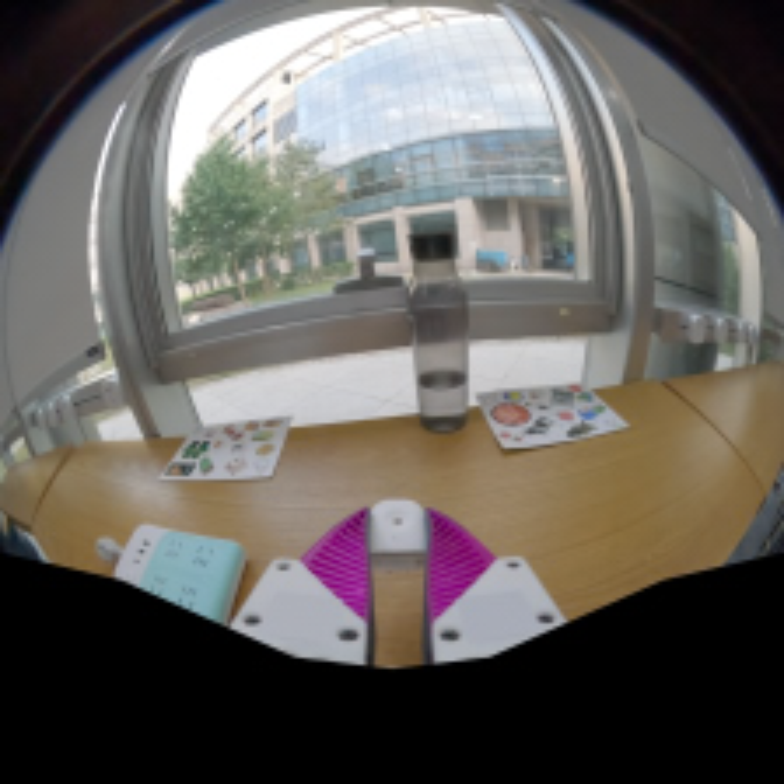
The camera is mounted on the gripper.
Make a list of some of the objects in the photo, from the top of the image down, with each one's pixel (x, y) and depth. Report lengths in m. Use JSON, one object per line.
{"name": "clear water bottle", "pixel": [439, 306], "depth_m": 0.336}
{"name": "sticker sheet", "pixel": [551, 414], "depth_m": 0.401}
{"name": "sticker sheet", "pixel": [250, 449], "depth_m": 0.409}
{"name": "turquoise white power strip", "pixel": [201, 575], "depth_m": 0.188}

